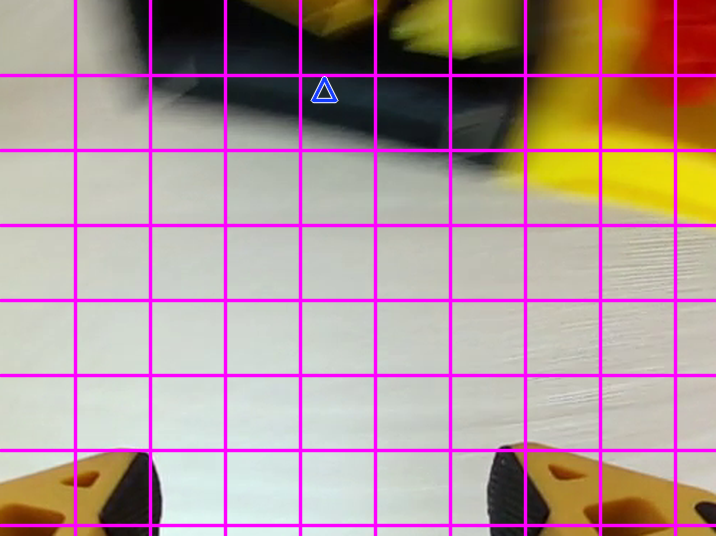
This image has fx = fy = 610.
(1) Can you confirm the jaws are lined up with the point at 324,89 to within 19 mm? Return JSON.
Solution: {"value": false}
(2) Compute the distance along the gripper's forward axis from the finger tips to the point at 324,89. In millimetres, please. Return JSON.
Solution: {"value_mm": 104}
